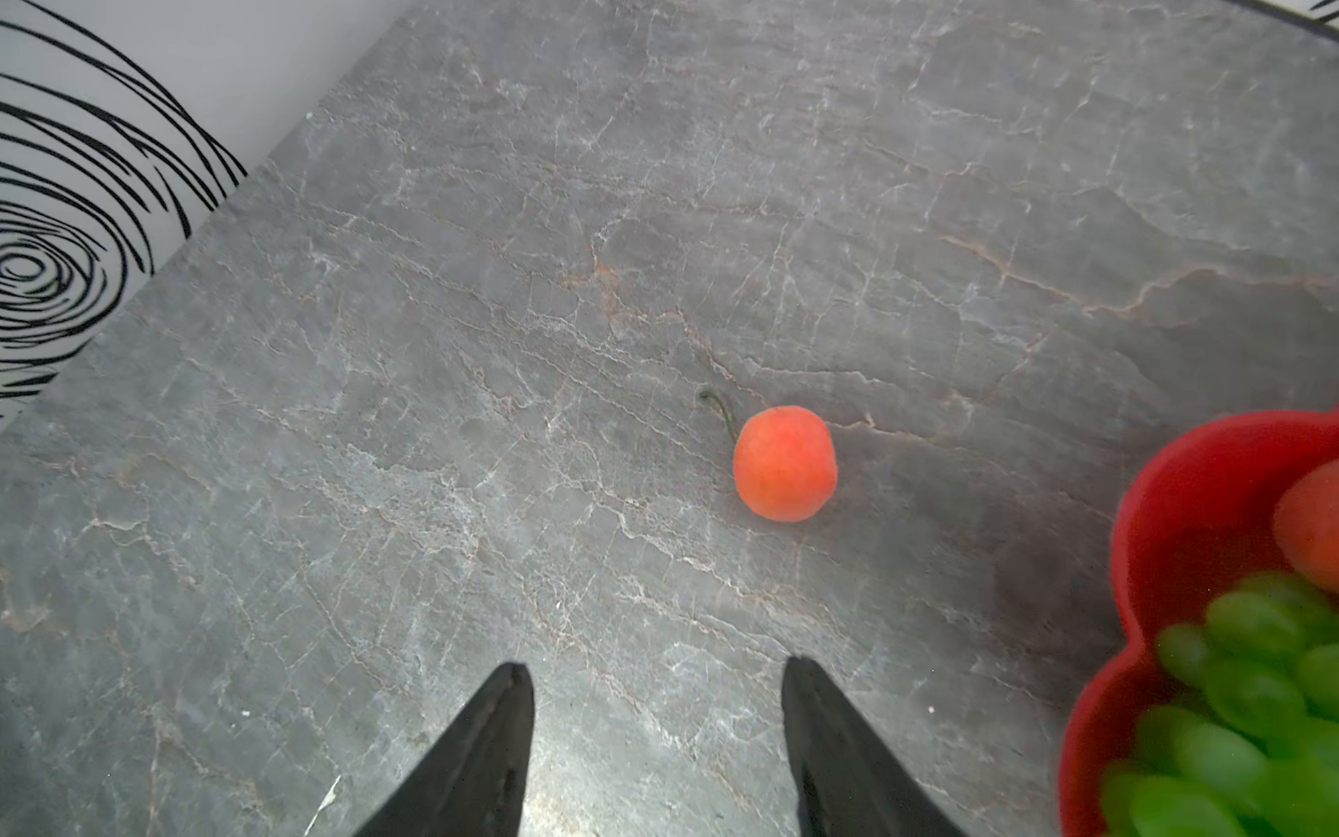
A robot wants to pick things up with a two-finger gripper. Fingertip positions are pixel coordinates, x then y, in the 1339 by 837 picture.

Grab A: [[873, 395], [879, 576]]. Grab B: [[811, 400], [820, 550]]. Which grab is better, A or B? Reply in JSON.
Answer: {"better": "B", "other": "misses"}

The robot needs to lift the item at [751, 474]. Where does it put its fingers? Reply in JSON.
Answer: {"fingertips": [[713, 443], [853, 506]]}

